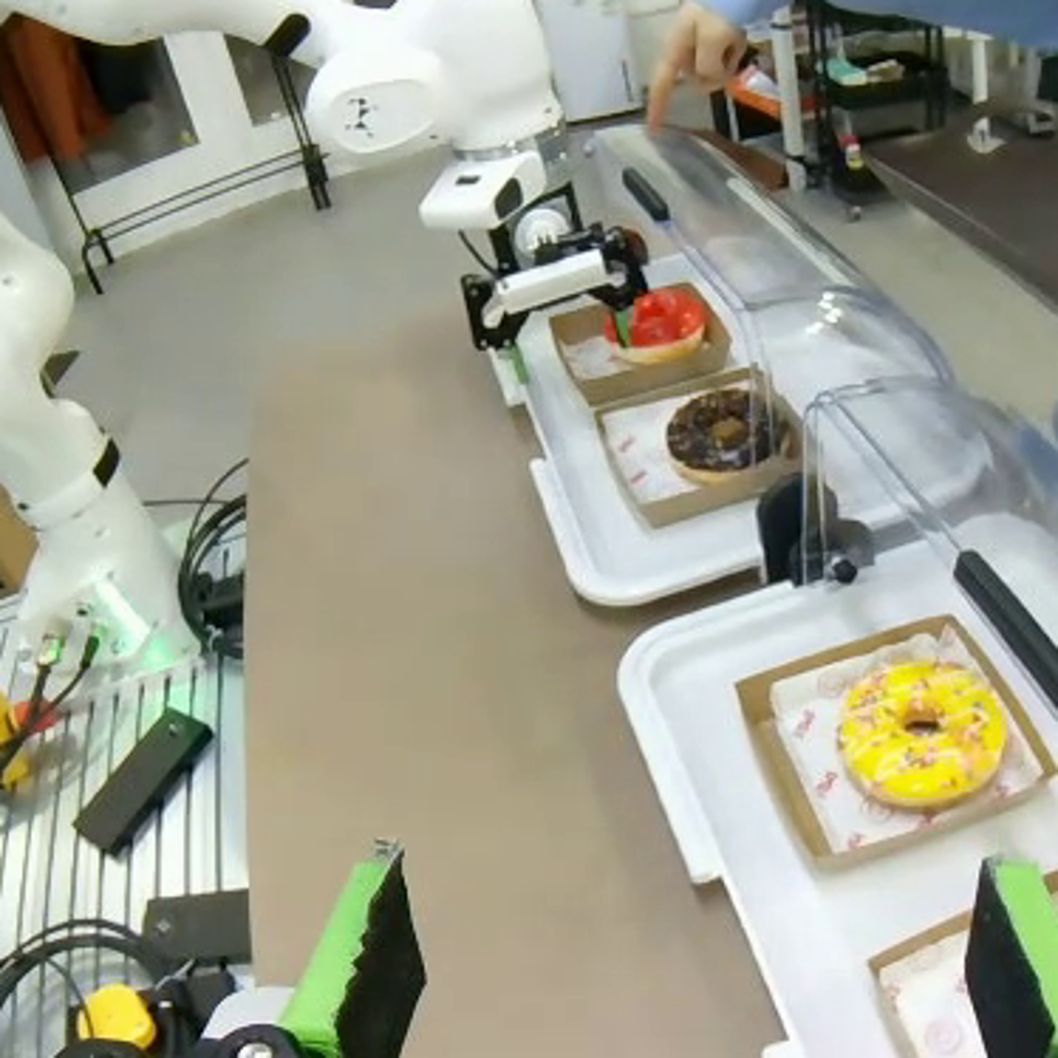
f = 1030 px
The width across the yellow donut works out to 93 mm.
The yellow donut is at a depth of 553 mm.
